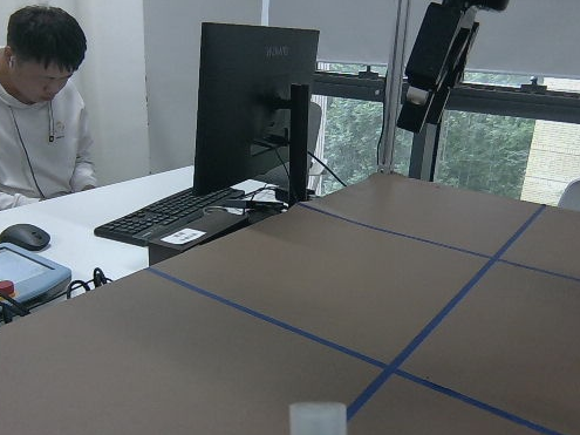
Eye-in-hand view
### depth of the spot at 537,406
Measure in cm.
54.2 cm.

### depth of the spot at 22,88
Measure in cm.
140.6 cm.

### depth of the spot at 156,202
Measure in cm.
138.3 cm.

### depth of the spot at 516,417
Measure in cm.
52.4 cm.

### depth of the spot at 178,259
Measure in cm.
84.0 cm.

